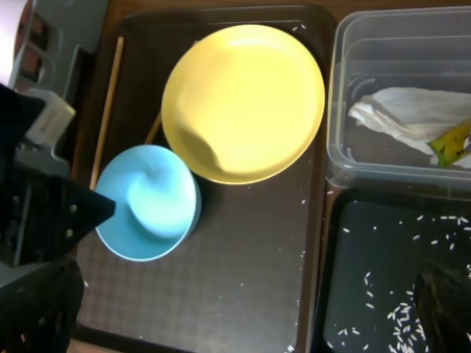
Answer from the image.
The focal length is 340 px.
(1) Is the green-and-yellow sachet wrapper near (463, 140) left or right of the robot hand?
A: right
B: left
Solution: A: right
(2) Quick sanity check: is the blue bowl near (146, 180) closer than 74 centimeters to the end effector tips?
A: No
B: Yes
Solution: B: Yes
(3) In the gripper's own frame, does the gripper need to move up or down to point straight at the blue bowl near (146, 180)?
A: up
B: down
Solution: B: down
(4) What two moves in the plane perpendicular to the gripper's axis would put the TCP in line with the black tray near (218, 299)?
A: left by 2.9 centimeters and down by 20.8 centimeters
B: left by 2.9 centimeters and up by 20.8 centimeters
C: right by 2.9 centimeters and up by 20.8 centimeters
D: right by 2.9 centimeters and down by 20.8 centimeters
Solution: A: left by 2.9 centimeters and down by 20.8 centimeters
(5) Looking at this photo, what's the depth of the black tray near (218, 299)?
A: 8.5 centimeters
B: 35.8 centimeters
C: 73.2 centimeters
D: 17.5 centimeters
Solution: B: 35.8 centimeters
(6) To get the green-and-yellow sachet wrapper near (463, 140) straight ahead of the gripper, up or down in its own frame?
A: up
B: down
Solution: B: down
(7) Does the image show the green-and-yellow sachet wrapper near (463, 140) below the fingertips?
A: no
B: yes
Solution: A: no
